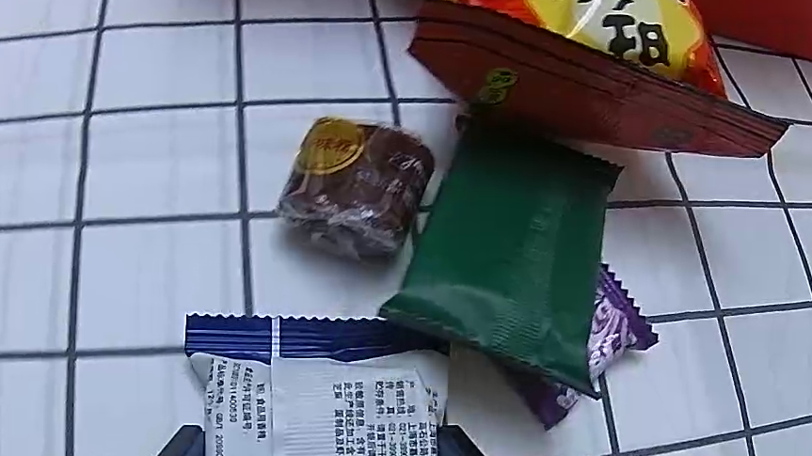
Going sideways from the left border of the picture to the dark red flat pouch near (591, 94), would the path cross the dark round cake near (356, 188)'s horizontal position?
yes

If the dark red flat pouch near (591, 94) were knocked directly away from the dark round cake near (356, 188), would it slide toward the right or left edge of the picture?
right

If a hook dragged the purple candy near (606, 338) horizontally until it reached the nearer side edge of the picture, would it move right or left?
right

